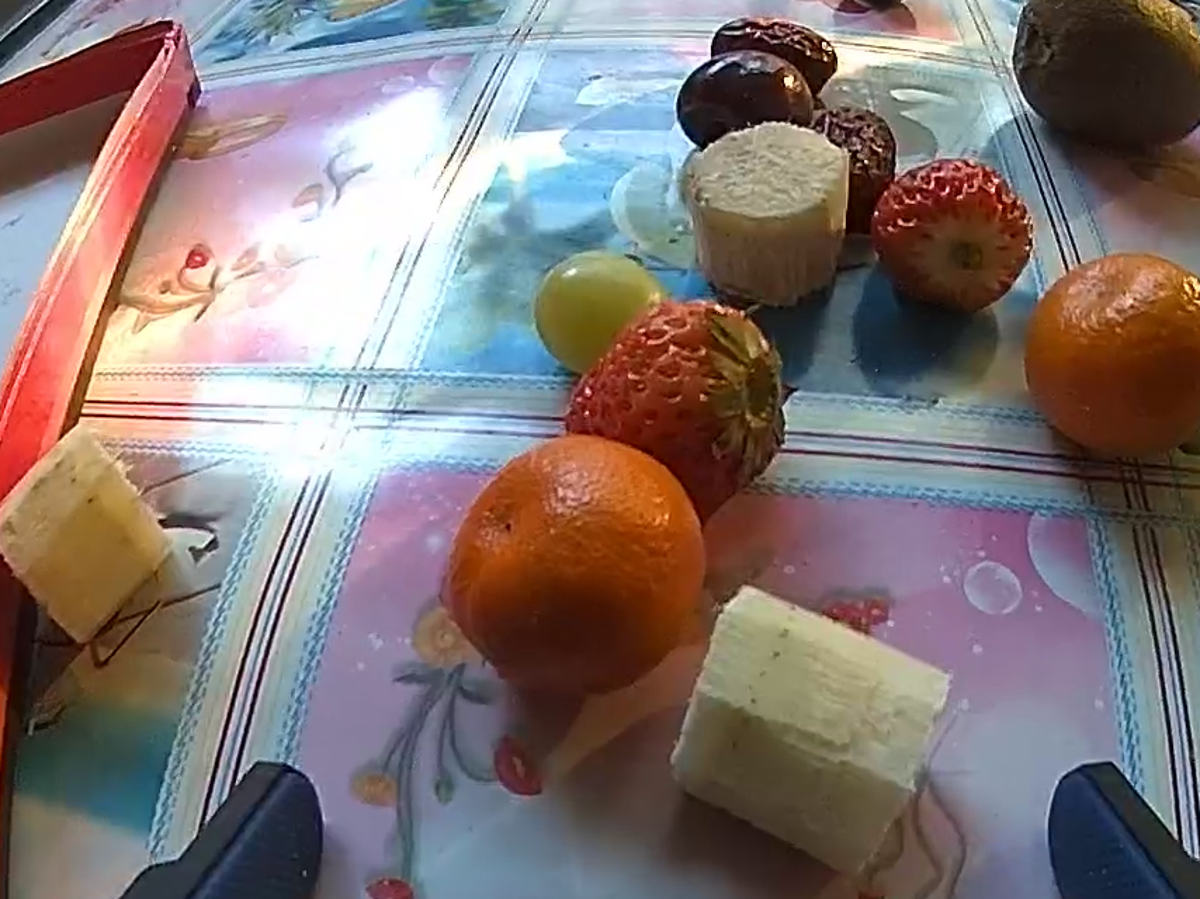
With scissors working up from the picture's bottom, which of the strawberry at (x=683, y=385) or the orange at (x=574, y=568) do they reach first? the orange
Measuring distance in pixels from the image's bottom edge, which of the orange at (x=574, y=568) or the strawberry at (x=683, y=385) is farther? the strawberry
